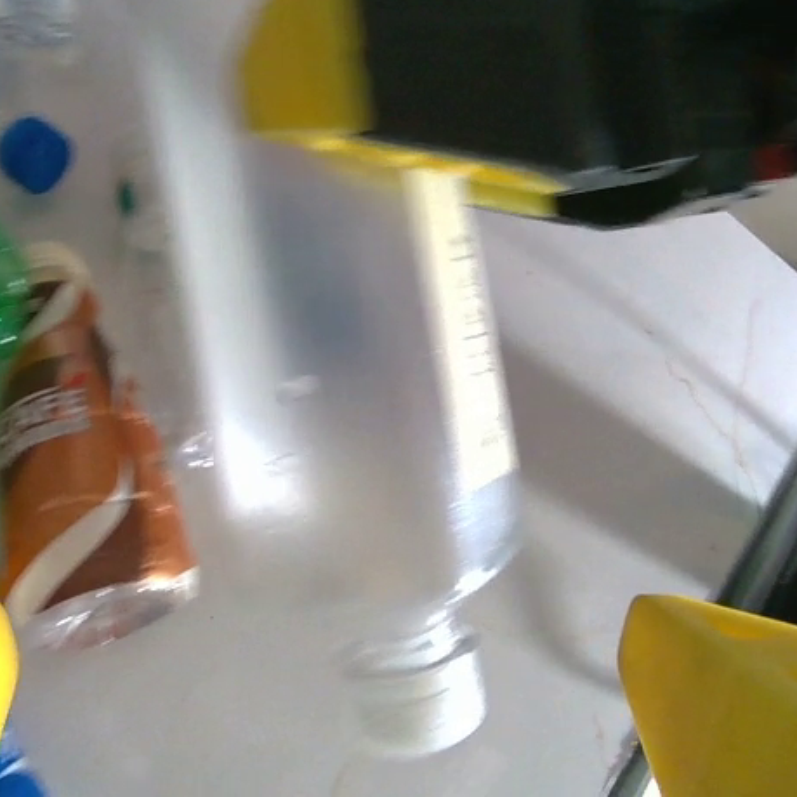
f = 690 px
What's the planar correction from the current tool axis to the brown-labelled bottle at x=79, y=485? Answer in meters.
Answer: Left: 0.073 meters, then down: 0.051 meters.
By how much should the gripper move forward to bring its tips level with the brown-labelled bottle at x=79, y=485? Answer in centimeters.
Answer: 10.9 centimeters.
